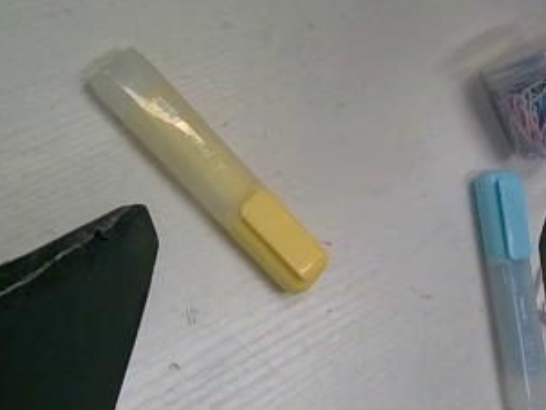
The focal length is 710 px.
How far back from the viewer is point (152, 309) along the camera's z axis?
0.278m

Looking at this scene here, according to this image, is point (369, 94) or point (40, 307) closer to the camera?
point (40, 307)

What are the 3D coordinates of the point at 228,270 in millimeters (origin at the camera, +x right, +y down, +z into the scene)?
(-17, 26, 292)

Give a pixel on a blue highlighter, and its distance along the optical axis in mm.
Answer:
[512, 288], 334 mm

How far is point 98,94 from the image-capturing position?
0.906ft

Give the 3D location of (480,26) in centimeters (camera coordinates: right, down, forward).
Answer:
(11.1, -9.6, 36.4)

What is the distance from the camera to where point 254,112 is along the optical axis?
0.305 meters

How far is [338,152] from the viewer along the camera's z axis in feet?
1.046

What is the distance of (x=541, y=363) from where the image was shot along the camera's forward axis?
0.337 meters

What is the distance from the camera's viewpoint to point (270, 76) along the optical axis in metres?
0.310

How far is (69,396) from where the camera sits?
4.69 inches

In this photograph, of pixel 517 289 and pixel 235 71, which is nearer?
pixel 235 71

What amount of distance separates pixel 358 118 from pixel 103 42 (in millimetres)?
116

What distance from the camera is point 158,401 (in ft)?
0.902

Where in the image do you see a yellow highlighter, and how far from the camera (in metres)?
(203, 167), 0.280 metres

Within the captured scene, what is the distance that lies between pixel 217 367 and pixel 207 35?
0.135 m

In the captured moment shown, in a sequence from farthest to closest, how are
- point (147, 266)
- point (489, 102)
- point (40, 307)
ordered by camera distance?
point (489, 102)
point (147, 266)
point (40, 307)

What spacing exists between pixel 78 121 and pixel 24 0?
49 millimetres

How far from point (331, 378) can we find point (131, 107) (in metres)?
0.138
